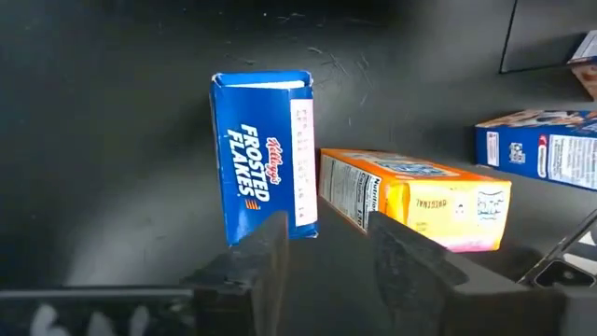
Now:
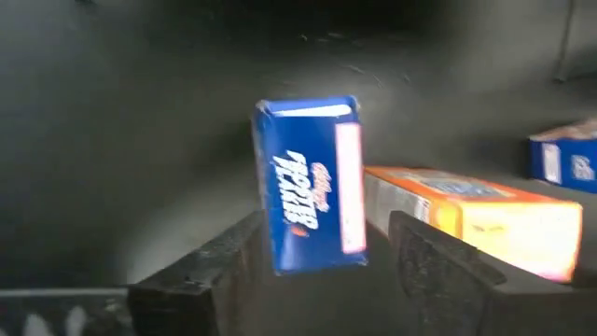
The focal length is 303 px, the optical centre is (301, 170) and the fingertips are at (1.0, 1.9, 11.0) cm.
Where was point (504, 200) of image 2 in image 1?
[448, 178]
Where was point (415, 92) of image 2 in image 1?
[374, 78]
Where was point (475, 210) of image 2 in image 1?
[421, 186]
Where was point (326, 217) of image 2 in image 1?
[277, 189]
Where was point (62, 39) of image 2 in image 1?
out of view
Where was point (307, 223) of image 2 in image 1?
[259, 196]
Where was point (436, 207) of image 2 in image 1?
[385, 184]
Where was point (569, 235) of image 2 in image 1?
[501, 209]
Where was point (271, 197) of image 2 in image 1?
[225, 171]
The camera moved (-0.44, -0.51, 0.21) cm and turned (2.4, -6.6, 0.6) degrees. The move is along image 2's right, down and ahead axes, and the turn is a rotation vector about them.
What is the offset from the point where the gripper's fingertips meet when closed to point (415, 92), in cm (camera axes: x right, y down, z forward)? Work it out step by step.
Same point in image 1: (374, 78)
Lens distortion: small
With the camera's turn undone = (374, 78) rotated by (-2.4, 6.6, -0.6) degrees = (410, 88)
Parallax in x = 410 - 415 = -5 px, too small to triangulate
Estimated depth ≈ 25.4 cm
Right of the camera = (x - centre x) × depth / focal length = (415 - 301) × 25.4 / 303 = 9.6 cm
Down from the camera = (y - centre y) × depth / focal length = (92 - 170) × 25.4 / 303 = -6.5 cm
From the fingertips = (right, down, depth) - fingertips = (9.6, -6.5, 25.4) - (1.0, 1.9, 11.0) = (8.6, -8.4, 14.4) cm
Would the fingertips close on that exact spot? no
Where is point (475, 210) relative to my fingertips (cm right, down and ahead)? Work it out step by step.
Same point in image 1: (421, 186)
Lens distortion: small
With the camera's turn undone = (421, 186) rotated by (-2.4, 6.6, -0.6) degrees = (464, 198)
Parallax in y = 198 - 210 = -12 px
Pixels from centre = 198 - 170 = 28 px
Depth = (focal length × move down - pixels from centre × move ahead) / parallax = (303 × (-0.51) - 28 × 0.21) / (-12) = (-154.53 - 5.88) / (-12) = -160.41 / (-12) = 13.4 cm
Right of the camera = (x - centre x) × depth / focal length = (475 - 301) × 13.4 / 303 = 7.7 cm
Down from the camera = (y - centre y) × depth / focal length = (210 - 170) × 13.4 / 303 = 1.8 cm
From the fingertips = (right, down, depth) - fingertips = (7.7, 1.8, 13.4) - (1.0, 1.9, 11.0) = (6.7, -0.1, 2.4) cm
Would the fingertips close on that exact spot? no
